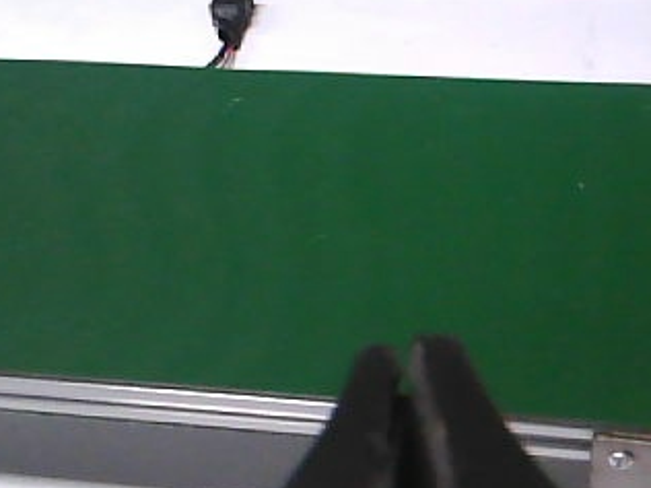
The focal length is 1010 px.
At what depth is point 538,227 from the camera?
13.71 inches

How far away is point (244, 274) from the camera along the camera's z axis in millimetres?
353

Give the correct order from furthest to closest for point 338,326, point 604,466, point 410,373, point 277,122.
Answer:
point 277,122 → point 338,326 → point 604,466 → point 410,373

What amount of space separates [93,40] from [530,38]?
236 mm

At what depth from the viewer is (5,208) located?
0.386m

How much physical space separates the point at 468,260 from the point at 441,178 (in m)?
0.039

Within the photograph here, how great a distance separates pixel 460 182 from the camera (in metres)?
0.366

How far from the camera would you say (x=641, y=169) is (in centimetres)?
35.8

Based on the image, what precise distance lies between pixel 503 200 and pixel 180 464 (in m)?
0.145

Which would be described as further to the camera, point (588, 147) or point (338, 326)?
point (588, 147)

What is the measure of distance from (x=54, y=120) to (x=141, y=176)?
52 mm

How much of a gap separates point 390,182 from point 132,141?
0.342 feet

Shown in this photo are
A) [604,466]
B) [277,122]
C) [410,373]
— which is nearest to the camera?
[410,373]

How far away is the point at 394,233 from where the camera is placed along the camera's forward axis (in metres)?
0.356

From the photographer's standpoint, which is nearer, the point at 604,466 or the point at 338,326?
the point at 604,466

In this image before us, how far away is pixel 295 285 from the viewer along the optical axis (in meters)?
0.347

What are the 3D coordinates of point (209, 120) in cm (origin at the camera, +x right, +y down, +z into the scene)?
(-4.6, -4.9, 40.2)

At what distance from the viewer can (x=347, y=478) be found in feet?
0.280

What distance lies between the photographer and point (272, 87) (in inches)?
16.09

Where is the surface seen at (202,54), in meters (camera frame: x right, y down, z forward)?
(-0.065, -0.100, 0.536)

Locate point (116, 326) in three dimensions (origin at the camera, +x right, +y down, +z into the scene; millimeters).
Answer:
(-69, 27, 347)

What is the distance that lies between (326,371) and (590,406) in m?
0.082

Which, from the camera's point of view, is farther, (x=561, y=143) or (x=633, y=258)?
(x=561, y=143)
